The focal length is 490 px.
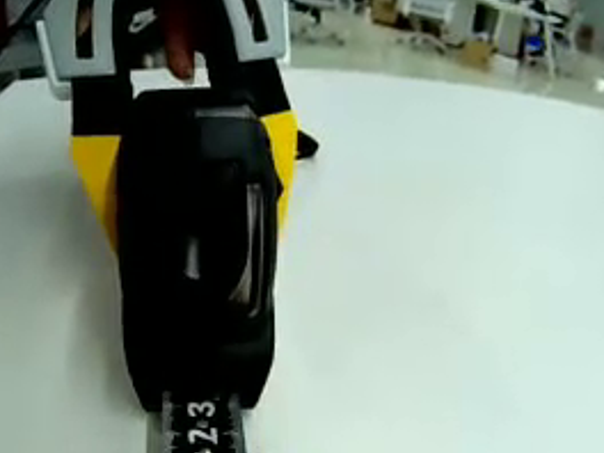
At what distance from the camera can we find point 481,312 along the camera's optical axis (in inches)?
8.22

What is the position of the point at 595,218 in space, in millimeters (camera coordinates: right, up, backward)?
(214, 6, -304)

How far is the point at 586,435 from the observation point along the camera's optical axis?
0.153m

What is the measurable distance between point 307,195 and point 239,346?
0.158 metres

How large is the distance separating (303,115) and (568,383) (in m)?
0.293

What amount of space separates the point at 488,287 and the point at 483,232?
52 millimetres

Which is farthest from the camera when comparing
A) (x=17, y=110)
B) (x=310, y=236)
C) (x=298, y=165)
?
(x=17, y=110)

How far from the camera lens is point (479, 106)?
48.6cm

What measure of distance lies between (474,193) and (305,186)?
0.373 ft

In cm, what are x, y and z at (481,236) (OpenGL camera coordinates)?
(10.3, -0.6, -26.3)

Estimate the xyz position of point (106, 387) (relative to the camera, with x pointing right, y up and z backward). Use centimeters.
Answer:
(-6.7, -5.7, -15.4)

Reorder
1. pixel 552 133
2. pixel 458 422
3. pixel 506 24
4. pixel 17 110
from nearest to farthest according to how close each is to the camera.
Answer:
pixel 458 422 < pixel 17 110 < pixel 552 133 < pixel 506 24

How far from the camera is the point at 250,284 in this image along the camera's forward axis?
129 mm

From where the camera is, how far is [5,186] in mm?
261

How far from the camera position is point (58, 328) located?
0.173 metres

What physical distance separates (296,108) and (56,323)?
292 millimetres

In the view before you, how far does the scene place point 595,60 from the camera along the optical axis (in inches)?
170.19

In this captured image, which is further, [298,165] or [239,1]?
[298,165]

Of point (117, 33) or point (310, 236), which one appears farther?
point (310, 236)

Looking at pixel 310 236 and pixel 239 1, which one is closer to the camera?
pixel 239 1

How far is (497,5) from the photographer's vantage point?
3819 mm

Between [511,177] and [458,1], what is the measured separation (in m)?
4.376

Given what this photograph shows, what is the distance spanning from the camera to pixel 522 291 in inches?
8.88
